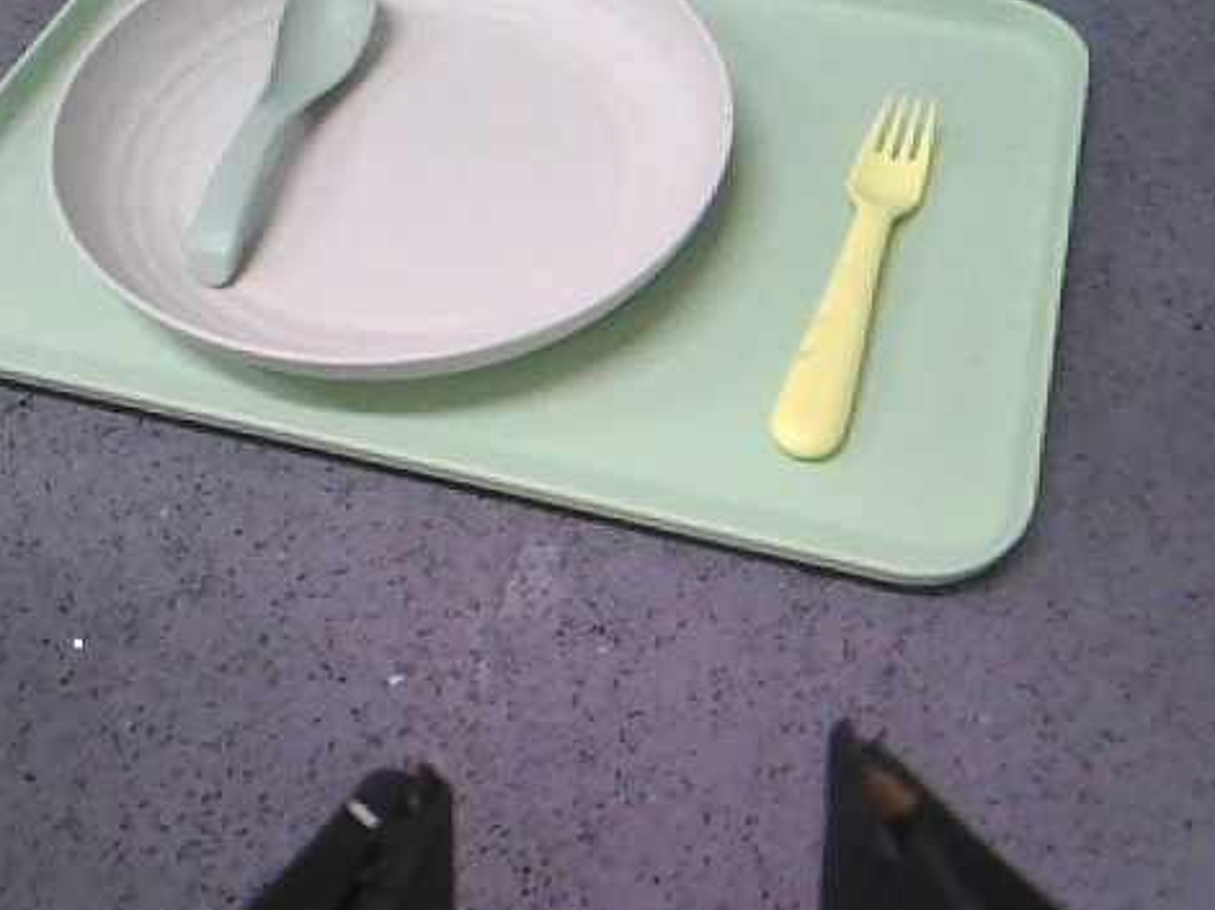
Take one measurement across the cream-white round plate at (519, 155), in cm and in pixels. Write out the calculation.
Real size ≈ 21.8 cm
Edge pixels: (52, 148), (728, 148)
Size in the image = 728 - 52 = 676 px
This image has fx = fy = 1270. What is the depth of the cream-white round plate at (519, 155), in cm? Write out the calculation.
Distance = focal length × real size / size in the image = 1270 × 21.8 / 676 = 41.0 cm
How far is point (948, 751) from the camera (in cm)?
32.5
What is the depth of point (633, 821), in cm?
31.7
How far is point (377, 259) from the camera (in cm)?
42.0
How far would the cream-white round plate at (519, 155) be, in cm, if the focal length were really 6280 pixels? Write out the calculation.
Distance = focal length × real size / size in the image = 6280 × 21.8 / 676 = 202.5 cm
